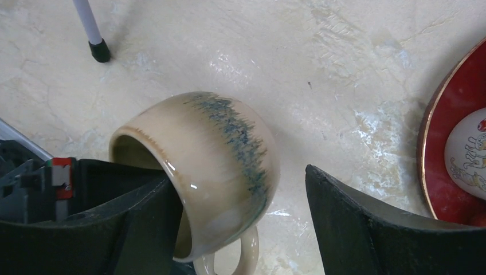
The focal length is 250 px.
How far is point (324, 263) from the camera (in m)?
0.115
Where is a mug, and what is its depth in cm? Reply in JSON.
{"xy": [465, 152], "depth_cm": 24.1}
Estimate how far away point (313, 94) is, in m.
0.287
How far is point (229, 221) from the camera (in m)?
0.130
